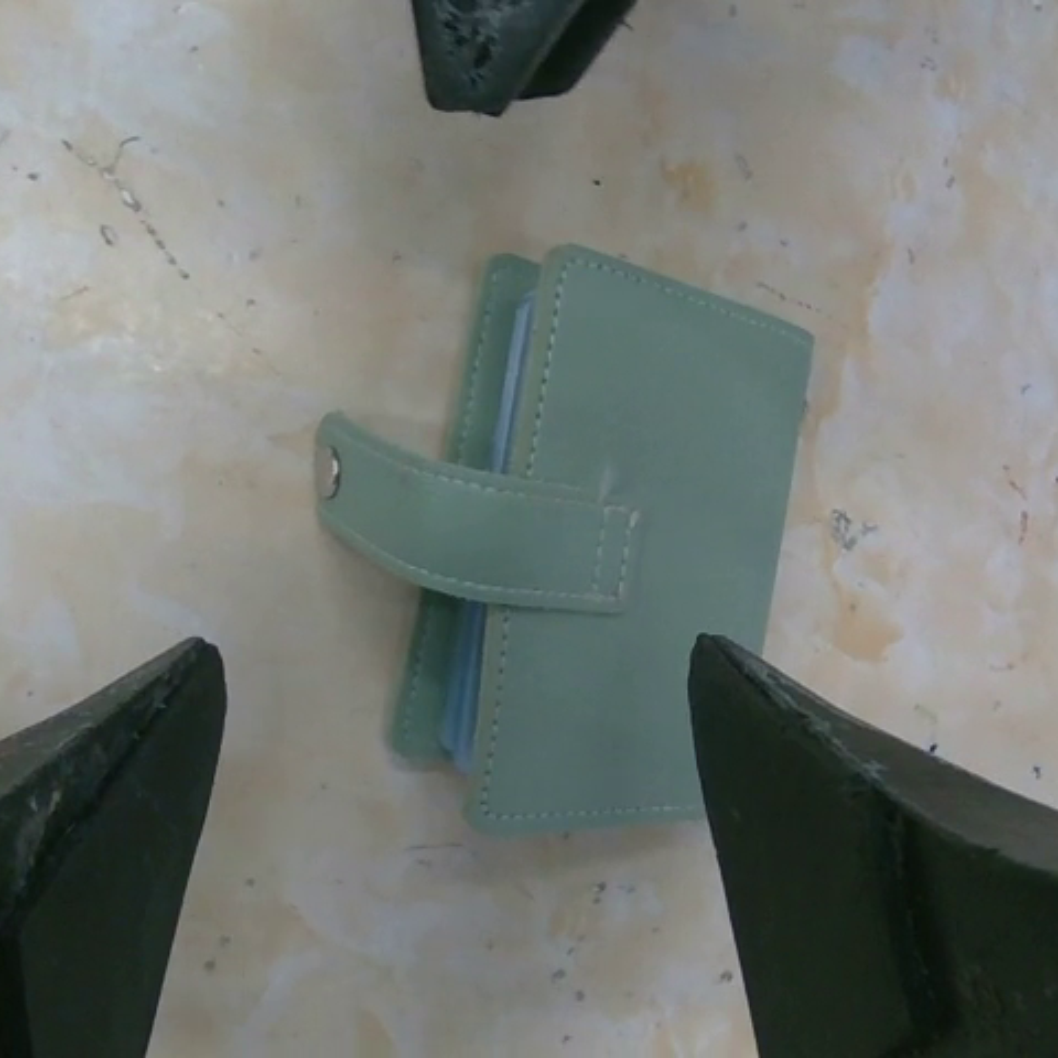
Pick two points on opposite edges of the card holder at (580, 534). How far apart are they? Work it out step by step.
Actual span ≈ 10.6 cm
Edge pixels: (490, 829), (590, 251)
Apparent span = √((590 − 490)² + (829 − 251)²) = 587 px
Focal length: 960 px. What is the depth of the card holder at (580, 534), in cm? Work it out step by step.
Distance from the camera = focal length × actual span / apparent span = 960 × 10.6 / 587 = 17.3 cm
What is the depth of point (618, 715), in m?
0.184
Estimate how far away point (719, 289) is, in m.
0.215
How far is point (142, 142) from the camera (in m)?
0.179
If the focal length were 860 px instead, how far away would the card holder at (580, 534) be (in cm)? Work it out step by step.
Distance from the camera = focal length × actual span / apparent span = 860 × 10.6 / 587 = 15.5 cm
